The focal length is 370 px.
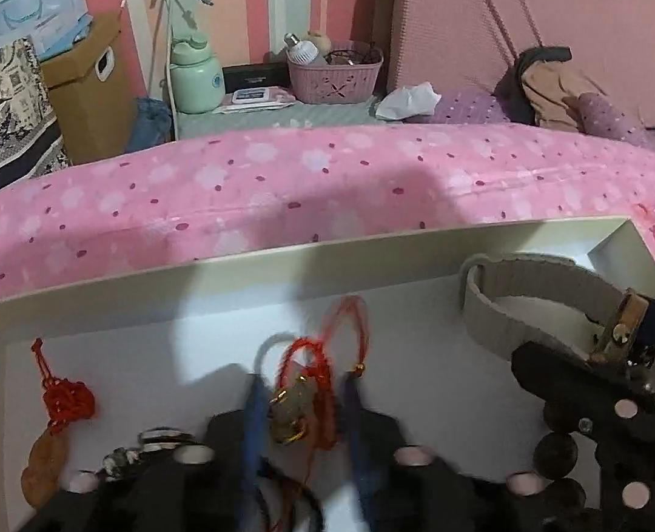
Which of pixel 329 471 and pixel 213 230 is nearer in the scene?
pixel 329 471

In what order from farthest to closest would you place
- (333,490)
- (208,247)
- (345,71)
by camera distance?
(345,71) → (208,247) → (333,490)

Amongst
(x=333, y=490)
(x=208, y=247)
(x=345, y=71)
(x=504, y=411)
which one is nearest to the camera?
(x=333, y=490)

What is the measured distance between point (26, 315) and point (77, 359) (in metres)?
0.03

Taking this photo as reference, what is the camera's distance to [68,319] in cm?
12.0

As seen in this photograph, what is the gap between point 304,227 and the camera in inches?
6.57

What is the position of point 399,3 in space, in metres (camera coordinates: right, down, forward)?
(0.146, -0.508, 0.587)

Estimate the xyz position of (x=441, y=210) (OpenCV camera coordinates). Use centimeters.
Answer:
(5.7, -2.8, 18.1)

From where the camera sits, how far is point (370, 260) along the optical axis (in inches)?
5.51

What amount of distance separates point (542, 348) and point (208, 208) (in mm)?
148

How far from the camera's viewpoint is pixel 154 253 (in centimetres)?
15.4

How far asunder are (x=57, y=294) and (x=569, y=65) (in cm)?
106.1

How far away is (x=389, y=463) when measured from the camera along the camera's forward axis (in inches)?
2.93

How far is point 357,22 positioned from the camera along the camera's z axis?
726mm

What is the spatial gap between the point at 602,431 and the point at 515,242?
9.7 centimetres

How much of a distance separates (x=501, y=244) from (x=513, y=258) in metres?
0.01

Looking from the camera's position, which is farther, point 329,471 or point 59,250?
point 59,250

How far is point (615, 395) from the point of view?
79mm

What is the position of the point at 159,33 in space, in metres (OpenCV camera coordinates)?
(-0.334, -0.492, 0.616)

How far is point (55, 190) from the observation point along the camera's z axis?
170 mm

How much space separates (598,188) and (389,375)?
0.21 meters

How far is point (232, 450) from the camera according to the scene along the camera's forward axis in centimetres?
8.0

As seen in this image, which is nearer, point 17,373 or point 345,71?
point 17,373
